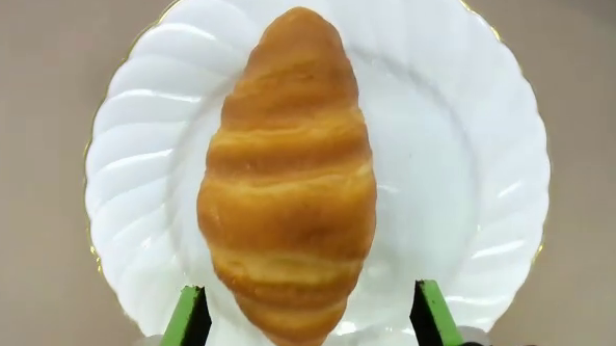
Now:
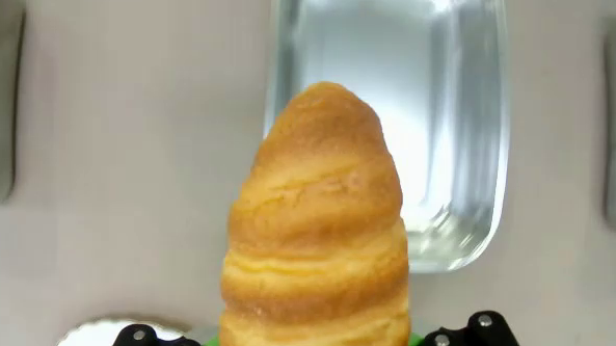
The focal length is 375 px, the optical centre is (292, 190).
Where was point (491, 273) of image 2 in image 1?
out of view
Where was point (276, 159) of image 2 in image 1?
moved
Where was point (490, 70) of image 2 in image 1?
out of view
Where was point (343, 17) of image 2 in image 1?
out of view
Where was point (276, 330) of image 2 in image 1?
moved
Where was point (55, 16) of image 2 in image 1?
out of view
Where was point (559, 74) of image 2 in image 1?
out of view
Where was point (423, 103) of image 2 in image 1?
out of view
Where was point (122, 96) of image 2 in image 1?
out of view
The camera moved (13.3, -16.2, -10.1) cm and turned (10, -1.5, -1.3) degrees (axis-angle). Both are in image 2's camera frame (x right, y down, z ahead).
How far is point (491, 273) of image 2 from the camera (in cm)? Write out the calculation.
Match in image 1: out of view, so can't triangulate
Estimated depth: about 24.5 cm
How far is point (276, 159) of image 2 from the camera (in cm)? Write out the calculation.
Match in image 1: it moved, so can't triangulate
Estimated depth: about 9.8 cm
